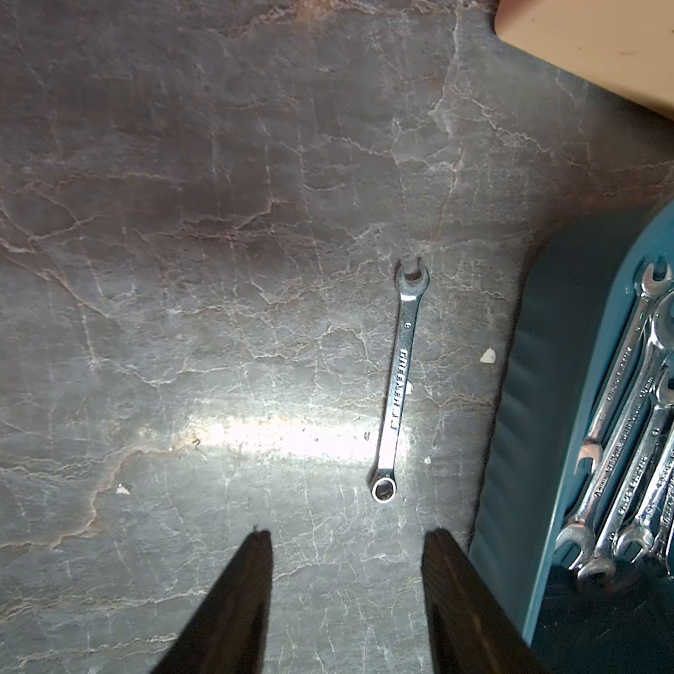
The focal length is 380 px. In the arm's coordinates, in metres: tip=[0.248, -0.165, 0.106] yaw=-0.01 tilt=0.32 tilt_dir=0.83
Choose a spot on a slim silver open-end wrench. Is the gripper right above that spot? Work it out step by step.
Slim silver open-end wrench: pixel (413, 282)
Spot straight below the gripper: (305, 396)
Gap right in the image ≈ 0.053 m
Gap up in the image ≈ 0.052 m
Image right, in the arm's axes = (cos(yaw), sin(yaw)) = (cos(-0.01), sin(-0.01)) = (1.000, -0.010)
Image up, in the arm's axes = (-sin(yaw), cos(yaw)) = (0.010, 1.000)
Move = gap right × image right + gap up × image up = 0.053 × (1.000, -0.010) + 0.052 × (0.010, 1.000) = (0.054, 0.051) m
Goal = tip + move = (0.248, -0.165) + (0.054, 0.051) = (0.302, -0.114) m
Length of the move = √(0.054² + 0.051²) = 0.074 m
Lined up (within 0.02 m)? 0.074 ≥ 0.02, so no
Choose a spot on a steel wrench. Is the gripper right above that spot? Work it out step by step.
Steel wrench: pixel (600, 565)
Spot straight below the gripper: (305, 396)
Gap right in the image ≈ 0.190 m
Gap up in the image ≈ -0.125 m
Image right, in the arm's axes = (cos(yaw), sin(yaw)) = (cos(-0.01), sin(-0.01)) = (1.000, -0.010)
Image up, in the arm's axes = (-sin(yaw), cos(yaw)) = (0.010, 1.000)
Move = gap right × image right + gap up × image up = 0.190 × (1.000, -0.010) + (-0.125) × (0.010, 1.000) = (0.189, -0.127) m
Goal = tip + move = (0.248, -0.165) + (0.189, -0.127) = (0.437, -0.292) m
Length of the move = √(0.189² + (-0.127)²) = 0.228 m
Lined up (within 0.02 m)? 0.228 ≥ 0.02, so no
